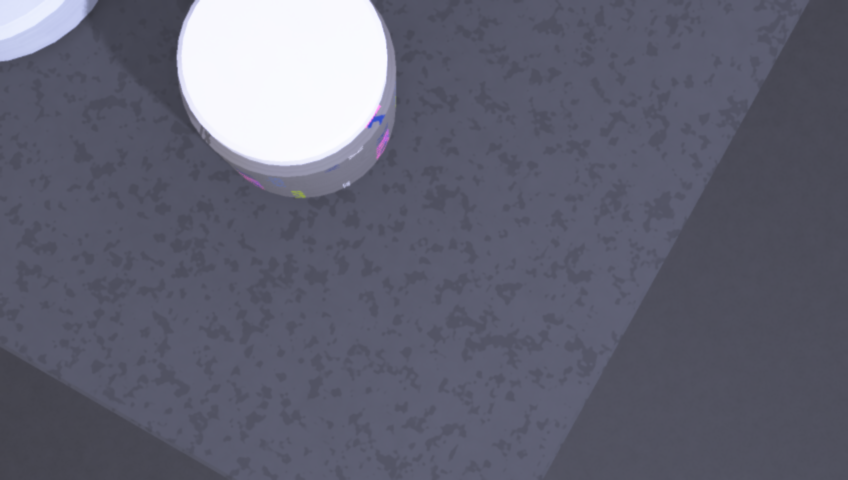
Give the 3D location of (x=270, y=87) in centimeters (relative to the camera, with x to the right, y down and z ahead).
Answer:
(-5.3, -5.3, 38.9)

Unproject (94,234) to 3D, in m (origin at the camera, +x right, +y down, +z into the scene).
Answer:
(-0.141, -0.002, 0.478)

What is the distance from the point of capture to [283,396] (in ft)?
1.558

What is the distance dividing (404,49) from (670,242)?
143 mm

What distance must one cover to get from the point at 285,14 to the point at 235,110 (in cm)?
3.8

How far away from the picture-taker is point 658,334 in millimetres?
1135

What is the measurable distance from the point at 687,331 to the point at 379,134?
77.7 cm

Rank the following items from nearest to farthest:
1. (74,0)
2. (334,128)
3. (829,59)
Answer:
(334,128)
(74,0)
(829,59)

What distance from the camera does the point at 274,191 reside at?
466mm

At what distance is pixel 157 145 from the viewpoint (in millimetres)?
481

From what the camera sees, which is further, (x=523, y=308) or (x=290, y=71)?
(x=523, y=308)

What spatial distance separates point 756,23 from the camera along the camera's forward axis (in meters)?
0.492

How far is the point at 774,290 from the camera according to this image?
1141mm

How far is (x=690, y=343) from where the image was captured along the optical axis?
3.723 ft

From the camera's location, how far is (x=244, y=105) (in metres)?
0.388

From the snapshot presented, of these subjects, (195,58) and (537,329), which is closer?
(195,58)

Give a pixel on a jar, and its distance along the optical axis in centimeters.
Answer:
(290, 89), 38.9 centimeters

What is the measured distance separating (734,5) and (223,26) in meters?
0.233
